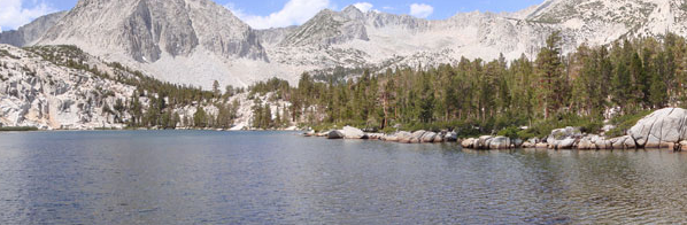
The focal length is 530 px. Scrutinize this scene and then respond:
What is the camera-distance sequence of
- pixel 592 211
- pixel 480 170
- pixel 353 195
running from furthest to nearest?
pixel 480 170 > pixel 353 195 > pixel 592 211

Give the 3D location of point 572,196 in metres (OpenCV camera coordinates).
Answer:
(15.16, 5.59, 34.24)

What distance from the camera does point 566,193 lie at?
35.7 meters

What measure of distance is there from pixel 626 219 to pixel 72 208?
105 ft

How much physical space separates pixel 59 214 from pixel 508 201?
26.9 m

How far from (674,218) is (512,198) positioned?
9870 millimetres

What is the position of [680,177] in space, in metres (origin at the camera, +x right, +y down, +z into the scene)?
(27.80, 5.37, 42.13)

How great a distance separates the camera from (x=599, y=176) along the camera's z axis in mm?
44462

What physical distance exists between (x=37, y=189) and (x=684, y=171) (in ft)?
177

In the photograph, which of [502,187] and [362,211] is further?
[502,187]

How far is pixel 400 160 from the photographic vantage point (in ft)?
214

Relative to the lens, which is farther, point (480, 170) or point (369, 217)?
point (480, 170)

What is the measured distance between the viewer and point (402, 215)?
2986cm

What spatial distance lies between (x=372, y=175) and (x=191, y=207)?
19.9m

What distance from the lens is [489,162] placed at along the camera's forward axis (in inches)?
2365

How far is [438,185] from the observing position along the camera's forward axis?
41578 millimetres

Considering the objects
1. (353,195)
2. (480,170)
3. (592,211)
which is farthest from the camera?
(480,170)

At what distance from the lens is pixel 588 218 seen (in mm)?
27415

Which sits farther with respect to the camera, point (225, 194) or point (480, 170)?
point (480, 170)

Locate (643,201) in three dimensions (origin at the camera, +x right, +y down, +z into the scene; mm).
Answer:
(18529, 5501, 31666)

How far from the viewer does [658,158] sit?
58831mm

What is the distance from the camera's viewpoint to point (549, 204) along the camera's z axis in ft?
104

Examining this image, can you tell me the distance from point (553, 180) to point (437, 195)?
12.1 m
